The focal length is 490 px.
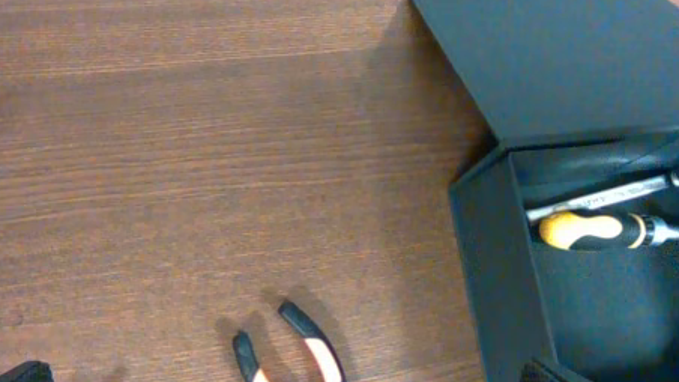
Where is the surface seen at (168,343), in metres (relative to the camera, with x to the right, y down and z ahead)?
(-0.112, 0.100, 0.306)

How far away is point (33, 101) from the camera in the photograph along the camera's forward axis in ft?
1.105

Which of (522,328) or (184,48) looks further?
(184,48)

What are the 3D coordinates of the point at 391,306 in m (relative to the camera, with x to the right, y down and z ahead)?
(0.034, 0.079, 0.336)

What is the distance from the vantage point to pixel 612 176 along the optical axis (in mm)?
379

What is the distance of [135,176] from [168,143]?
3.3 cm

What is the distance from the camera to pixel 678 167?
39.2cm

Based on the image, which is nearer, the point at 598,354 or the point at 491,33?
the point at 598,354

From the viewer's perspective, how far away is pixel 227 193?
0.340 metres

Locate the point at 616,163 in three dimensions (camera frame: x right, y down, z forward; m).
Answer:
(0.188, -0.018, 0.354)

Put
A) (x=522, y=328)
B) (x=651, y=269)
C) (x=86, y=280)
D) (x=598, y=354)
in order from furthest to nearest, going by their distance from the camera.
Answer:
(x=651, y=269), (x=598, y=354), (x=86, y=280), (x=522, y=328)

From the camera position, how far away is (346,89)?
37.6 cm

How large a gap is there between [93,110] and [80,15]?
3.17 inches

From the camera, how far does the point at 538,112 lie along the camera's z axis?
12.35 inches

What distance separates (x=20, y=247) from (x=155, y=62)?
0.537 ft

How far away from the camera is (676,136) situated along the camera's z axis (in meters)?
0.324

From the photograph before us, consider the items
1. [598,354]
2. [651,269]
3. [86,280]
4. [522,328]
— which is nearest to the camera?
[522,328]

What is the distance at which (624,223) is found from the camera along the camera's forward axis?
1.153 ft

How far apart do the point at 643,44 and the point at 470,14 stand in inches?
4.83

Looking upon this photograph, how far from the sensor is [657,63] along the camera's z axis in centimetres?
36.1

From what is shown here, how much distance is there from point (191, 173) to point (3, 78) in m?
0.158

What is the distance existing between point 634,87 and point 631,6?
0.391ft

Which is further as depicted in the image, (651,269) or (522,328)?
(651,269)
